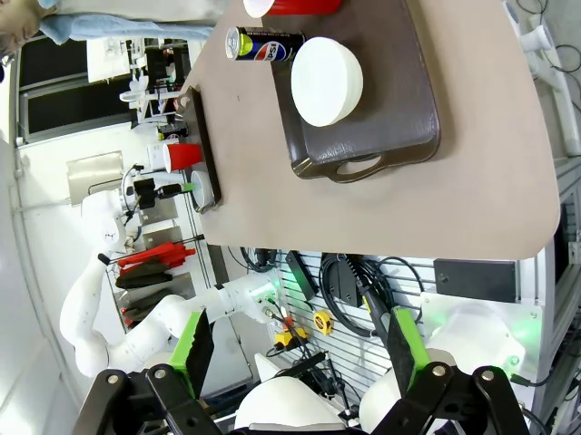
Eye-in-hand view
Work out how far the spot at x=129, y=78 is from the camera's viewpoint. about 368.8 centimetres
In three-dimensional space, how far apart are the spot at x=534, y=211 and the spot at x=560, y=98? about 114.8 centimetres
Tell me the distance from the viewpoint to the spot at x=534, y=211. about 24.9 centimetres
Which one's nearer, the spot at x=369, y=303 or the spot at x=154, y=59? the spot at x=369, y=303
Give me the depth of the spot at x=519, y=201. about 26.0 centimetres
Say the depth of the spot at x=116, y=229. about 85.2 centimetres
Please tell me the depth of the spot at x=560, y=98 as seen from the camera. about 91.0 centimetres
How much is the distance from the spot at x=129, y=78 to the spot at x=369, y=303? about 437.2 centimetres
